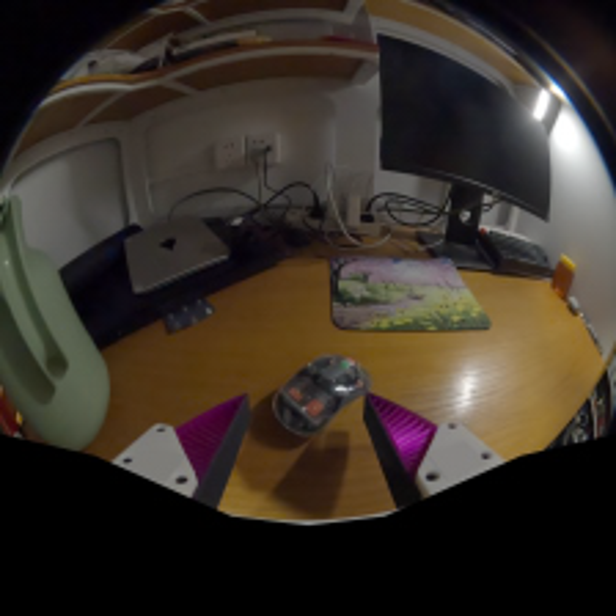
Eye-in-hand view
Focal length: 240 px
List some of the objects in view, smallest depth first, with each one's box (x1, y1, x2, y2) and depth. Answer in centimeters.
colorful mouse pad: [330, 256, 490, 330], 36.7 cm
white wall socket: [245, 132, 283, 165], 50.1 cm
white wall socket: [214, 135, 248, 170], 50.8 cm
black cable: [366, 192, 503, 226], 62.8 cm

